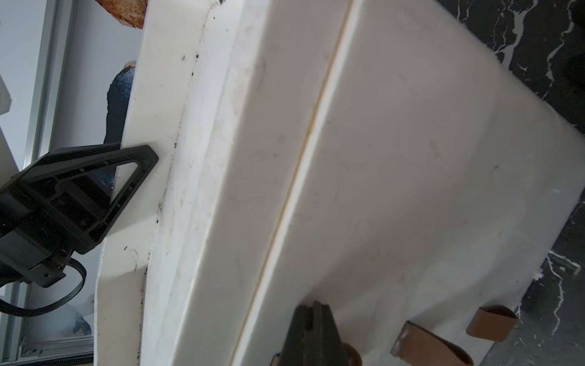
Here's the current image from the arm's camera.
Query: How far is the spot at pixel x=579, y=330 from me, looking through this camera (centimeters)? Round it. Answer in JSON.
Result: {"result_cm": 18}
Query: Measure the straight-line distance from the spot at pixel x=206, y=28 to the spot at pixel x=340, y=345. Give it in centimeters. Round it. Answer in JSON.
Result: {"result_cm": 21}
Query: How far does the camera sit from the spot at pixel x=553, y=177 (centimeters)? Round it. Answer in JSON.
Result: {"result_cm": 15}
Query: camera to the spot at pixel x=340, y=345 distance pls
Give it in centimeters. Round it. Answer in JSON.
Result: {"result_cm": 8}
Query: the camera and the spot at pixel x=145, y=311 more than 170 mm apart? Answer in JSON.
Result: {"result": true}
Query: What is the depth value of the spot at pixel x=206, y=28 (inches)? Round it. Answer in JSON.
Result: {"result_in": 8}
